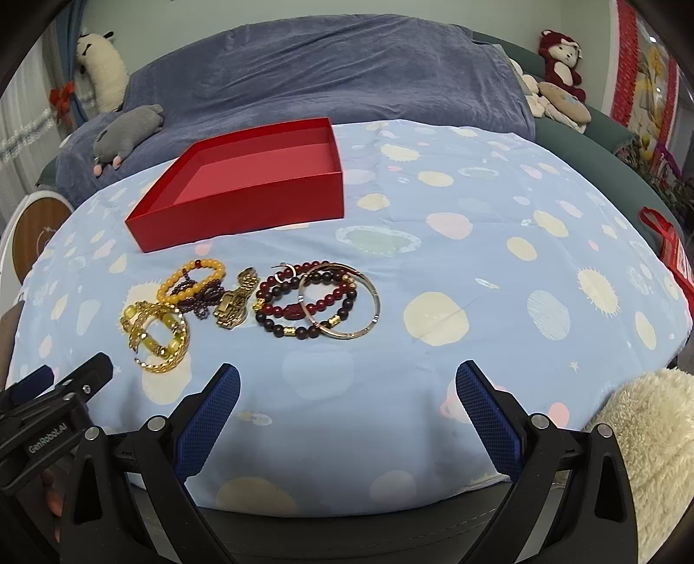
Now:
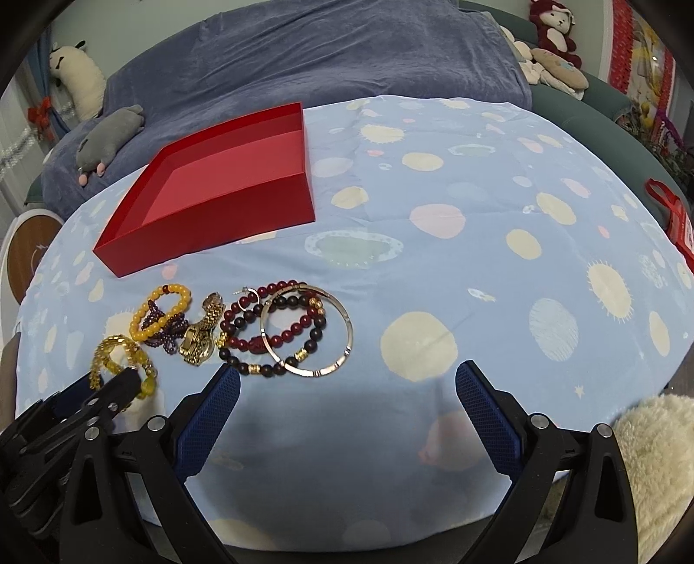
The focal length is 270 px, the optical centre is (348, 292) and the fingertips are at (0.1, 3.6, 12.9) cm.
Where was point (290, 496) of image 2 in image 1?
[318, 449]
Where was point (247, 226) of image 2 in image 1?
[281, 217]
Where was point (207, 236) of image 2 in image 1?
[239, 223]
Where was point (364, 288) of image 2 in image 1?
[389, 272]
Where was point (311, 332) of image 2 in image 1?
[343, 302]
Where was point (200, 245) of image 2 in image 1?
[232, 230]
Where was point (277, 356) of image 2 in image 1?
[313, 319]
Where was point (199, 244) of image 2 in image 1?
[231, 229]
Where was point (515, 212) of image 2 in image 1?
[515, 224]
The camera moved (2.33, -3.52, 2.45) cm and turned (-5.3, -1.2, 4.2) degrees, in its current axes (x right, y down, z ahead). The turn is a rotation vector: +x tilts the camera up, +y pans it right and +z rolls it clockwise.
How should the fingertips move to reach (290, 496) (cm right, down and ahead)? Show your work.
Same point in image 1: (318, 449)
Lens distortion: too large to triangulate
Estimated depth ≈ 11.1 cm
Right of the camera ≈ -3.1 cm
Down from the camera ≈ 10.9 cm
From the fingertips = (right, down, depth) - fingertips = (-3.1, 10.9, 11.1) - (0.1, 3.6, 12.9) = (-3.2, 7.3, -1.8) cm
Between the fingers? no
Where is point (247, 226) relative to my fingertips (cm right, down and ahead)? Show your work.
Same point in image 1: (281, 217)
Lens distortion: too large to triangulate
Estimated depth ≈ 21.3 cm
Right of the camera ≈ -8.6 cm
Down from the camera ≈ -5.6 cm
From the fingertips = (right, down, depth) - fingertips = (-8.6, -5.6, 21.3) - (0.1, 3.6, 12.9) = (-8.7, -9.2, 8.4) cm
Between the fingers? no
